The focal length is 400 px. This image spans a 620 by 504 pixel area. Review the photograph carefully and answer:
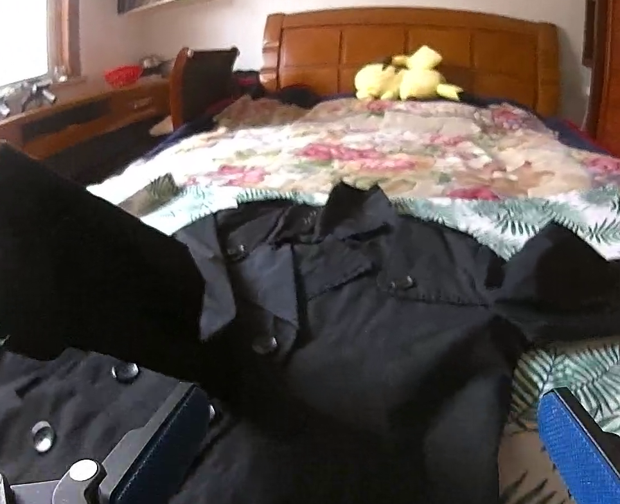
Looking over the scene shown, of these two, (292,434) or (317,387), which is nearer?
(292,434)

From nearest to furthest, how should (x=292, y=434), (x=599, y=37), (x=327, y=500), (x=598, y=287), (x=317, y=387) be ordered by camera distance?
1. (x=327, y=500)
2. (x=292, y=434)
3. (x=317, y=387)
4. (x=598, y=287)
5. (x=599, y=37)

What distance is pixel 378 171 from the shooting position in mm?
852

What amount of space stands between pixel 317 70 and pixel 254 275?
1636 millimetres

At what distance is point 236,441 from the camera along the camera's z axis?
237 millimetres

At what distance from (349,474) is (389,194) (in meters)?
0.560

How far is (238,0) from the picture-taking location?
6.075 ft

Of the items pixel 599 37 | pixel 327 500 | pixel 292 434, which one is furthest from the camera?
pixel 599 37

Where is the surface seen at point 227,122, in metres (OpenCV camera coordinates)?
(-0.335, -0.508, 1.488)

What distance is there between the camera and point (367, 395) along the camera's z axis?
25.9 centimetres

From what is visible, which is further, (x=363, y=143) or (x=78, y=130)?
(x=78, y=130)

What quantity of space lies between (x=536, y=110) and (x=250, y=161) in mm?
1398

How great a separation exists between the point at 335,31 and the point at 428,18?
45.1cm

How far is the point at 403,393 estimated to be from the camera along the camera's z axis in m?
0.250

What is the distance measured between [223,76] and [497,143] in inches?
45.30

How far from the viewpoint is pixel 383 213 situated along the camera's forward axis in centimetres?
55.0

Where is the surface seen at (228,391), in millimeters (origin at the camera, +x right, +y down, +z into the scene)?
(-64, 103, 281)

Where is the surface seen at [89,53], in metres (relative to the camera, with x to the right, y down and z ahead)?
(-1.227, -1.057, 1.696)

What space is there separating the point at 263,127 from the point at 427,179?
0.827 metres

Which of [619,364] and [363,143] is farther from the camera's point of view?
[363,143]

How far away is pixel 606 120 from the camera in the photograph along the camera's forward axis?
1.147 meters

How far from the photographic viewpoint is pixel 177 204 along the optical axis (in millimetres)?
711

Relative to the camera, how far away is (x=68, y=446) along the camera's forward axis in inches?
8.63
